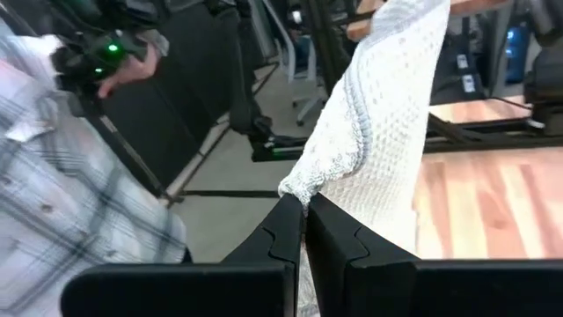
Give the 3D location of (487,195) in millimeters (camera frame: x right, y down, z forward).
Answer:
(350, 65, 478)

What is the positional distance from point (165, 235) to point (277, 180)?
1.393 metres

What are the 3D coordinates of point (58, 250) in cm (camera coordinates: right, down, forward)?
(-42.2, 17.8, 54.0)

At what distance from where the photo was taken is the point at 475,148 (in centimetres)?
56.1

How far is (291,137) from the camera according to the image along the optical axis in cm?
79.3

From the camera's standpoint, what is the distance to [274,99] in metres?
3.168

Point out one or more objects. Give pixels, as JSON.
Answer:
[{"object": "towel", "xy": [378, 114]}]

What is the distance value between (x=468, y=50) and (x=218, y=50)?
2.451 metres

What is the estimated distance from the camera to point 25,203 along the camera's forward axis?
1.670 feet

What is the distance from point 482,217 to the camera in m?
0.451

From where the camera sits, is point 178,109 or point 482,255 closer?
point 482,255

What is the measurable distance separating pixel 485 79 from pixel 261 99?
2.129 meters

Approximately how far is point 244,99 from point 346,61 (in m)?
0.253

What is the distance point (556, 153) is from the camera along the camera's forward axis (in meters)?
0.496

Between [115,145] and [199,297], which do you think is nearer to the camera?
[199,297]

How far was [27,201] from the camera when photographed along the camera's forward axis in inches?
20.13

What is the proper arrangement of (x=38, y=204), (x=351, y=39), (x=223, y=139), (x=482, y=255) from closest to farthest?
(x=482, y=255), (x=38, y=204), (x=351, y=39), (x=223, y=139)

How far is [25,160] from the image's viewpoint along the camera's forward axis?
51.5cm
